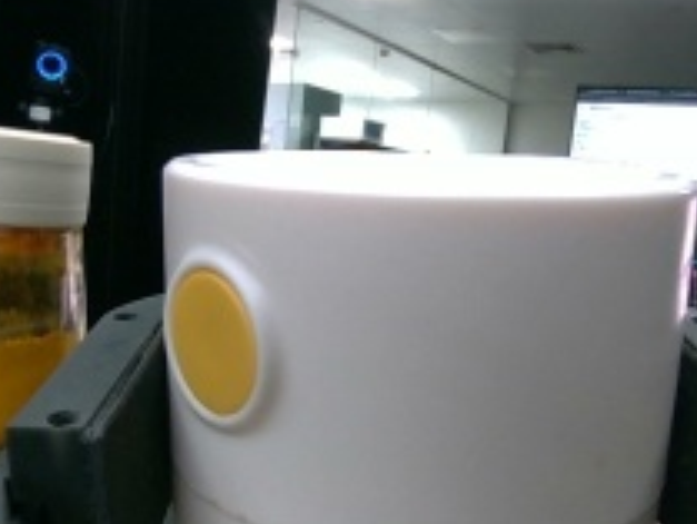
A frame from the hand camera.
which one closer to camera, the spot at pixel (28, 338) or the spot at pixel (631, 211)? the spot at pixel (631, 211)
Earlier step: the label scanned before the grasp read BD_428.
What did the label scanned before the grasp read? It read BD_428.
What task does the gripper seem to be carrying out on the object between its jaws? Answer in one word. Grasping
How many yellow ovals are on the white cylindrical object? There is one yellow oval on it.
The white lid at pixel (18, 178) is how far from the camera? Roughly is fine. 247mm
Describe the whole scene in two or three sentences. A large white cylindrical object with a yellow oval on its side sits between dark gripper jaws. To the left is a clear container with a white top and amber-coloured contents, in front of a black surface with a glowing blue ring. Behind them is a bright room with glass panels and a lit screen on the right.
